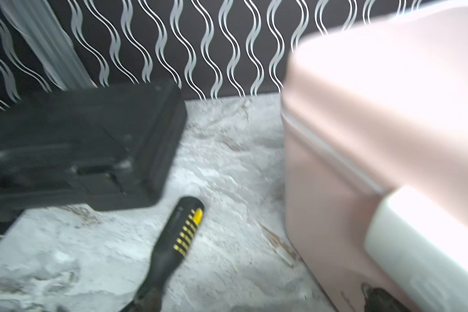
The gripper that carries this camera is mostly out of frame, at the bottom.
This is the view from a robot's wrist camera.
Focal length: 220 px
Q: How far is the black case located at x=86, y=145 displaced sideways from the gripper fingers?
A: 7.1 inches to the left, roughly.
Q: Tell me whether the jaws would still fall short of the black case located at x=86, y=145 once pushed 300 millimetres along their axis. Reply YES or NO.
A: NO.
